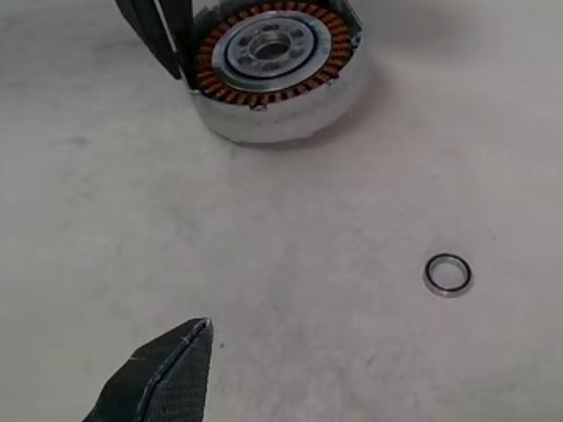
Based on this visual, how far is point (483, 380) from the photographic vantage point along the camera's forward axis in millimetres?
213

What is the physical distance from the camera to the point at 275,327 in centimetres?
23.6

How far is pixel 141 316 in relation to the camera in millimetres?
244

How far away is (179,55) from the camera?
300mm

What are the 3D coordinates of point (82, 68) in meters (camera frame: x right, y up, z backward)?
(-0.103, 0.074, -0.341)

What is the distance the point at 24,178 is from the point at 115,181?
0.137 feet

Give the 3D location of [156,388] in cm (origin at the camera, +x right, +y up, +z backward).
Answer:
(-1.6, -2.3, -8.2)

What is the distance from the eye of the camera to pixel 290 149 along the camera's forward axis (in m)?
0.292

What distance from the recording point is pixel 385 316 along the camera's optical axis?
235 millimetres

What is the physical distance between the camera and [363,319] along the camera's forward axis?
0.235m

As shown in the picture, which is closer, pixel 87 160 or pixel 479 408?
pixel 479 408

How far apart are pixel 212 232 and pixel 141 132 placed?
7.2 centimetres

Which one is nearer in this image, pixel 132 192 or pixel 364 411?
pixel 364 411

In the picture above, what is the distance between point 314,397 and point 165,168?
0.131 m

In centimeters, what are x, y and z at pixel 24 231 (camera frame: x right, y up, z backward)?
(-10.8, -0.9, -27.4)

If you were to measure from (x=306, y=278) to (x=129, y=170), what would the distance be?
101 mm

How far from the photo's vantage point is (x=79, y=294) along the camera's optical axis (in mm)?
252

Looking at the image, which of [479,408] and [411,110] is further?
[411,110]

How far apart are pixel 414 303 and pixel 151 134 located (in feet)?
0.495

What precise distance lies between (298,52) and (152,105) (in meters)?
0.079

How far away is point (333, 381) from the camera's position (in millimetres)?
219
